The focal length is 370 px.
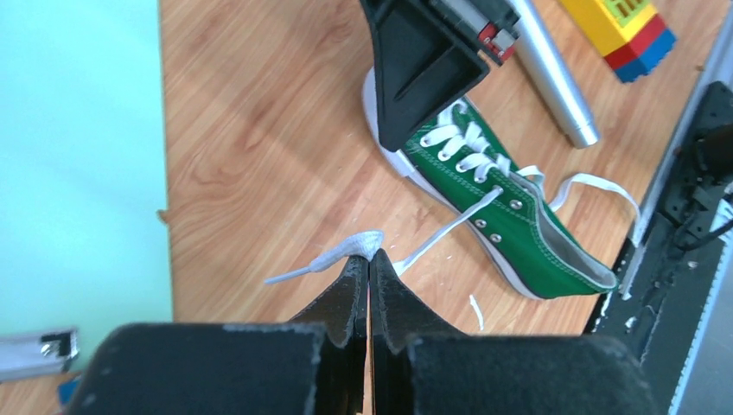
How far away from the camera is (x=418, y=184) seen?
1.077ft

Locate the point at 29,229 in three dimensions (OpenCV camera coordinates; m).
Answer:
(-0.237, 0.013, 0.255)

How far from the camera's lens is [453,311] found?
334 mm

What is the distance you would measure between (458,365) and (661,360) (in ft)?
1.585

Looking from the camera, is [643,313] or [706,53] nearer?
[643,313]

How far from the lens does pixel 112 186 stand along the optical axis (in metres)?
0.271

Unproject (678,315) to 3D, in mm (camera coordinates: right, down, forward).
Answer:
(331, 113, 401)

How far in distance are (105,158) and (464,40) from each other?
0.861ft

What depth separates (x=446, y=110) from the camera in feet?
0.984

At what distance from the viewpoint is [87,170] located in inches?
10.57

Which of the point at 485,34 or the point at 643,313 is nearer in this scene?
the point at 485,34

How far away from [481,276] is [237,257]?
21.4 cm

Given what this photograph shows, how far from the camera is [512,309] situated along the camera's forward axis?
35.1cm

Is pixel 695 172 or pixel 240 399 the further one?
pixel 695 172

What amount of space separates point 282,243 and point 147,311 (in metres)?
0.107

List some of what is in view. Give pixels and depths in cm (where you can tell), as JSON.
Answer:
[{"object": "shoe", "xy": [534, 241], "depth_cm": 30.0}, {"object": "white lace", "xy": [341, 254]}, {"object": "yellow block", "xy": [629, 29], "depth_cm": 39.2}]

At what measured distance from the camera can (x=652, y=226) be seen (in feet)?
1.347

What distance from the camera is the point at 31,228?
0.255 m
